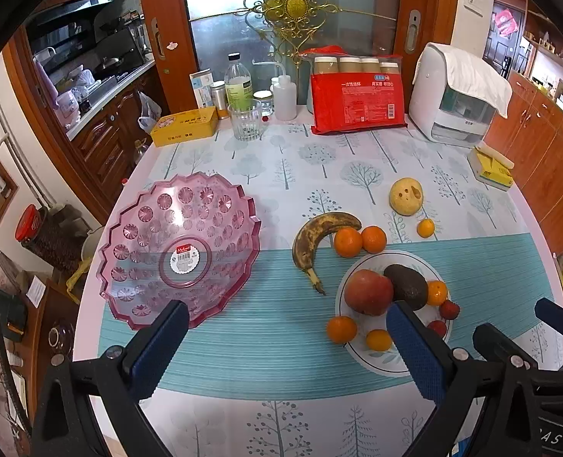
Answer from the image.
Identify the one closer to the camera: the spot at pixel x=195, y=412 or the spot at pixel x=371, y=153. spot at pixel x=195, y=412
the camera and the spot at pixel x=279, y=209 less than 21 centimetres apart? no
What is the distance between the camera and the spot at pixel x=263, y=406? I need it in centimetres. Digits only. 24.1
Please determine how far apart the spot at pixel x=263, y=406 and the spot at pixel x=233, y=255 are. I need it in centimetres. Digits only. 22.2
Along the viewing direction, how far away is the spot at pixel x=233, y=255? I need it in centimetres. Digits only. 34.2
